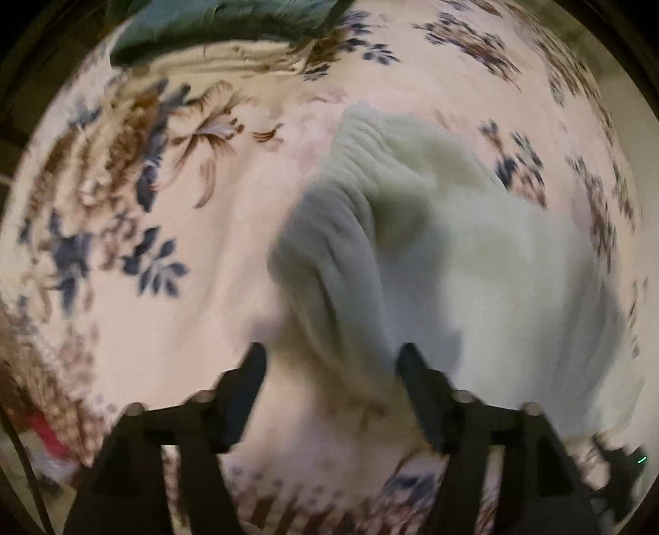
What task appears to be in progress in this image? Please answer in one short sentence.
The robot appears to be handling or folding clothing on a bed-like surface.
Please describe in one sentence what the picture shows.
Two black gripper fingers are positioned above a crumpled pale green garment lying on a pinkish-beige floral blanket, with folded fabric, including a dark green piece, near the top left.
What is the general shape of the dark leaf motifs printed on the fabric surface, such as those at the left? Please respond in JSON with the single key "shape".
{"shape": "oval with pointed tips"}
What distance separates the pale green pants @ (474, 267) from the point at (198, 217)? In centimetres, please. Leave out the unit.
23.2
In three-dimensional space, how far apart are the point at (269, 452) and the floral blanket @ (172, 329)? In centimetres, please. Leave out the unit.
14.1
